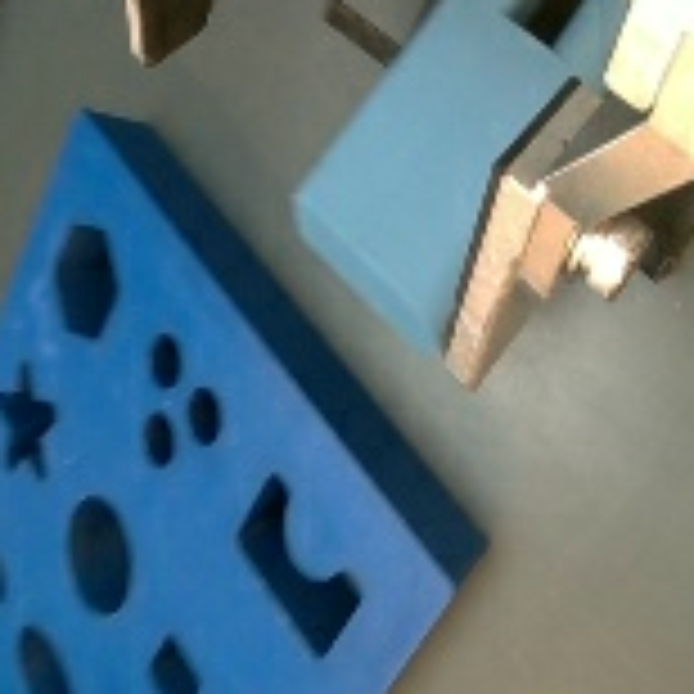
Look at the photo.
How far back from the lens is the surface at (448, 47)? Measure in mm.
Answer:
214 millimetres
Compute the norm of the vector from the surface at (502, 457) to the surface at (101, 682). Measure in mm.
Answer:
201 millimetres
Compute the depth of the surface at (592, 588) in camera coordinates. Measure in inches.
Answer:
11.1 inches
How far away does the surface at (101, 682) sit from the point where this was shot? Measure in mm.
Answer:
328 millimetres
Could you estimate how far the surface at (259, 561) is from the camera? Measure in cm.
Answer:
29.3 centimetres
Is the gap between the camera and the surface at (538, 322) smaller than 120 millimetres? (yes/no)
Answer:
No
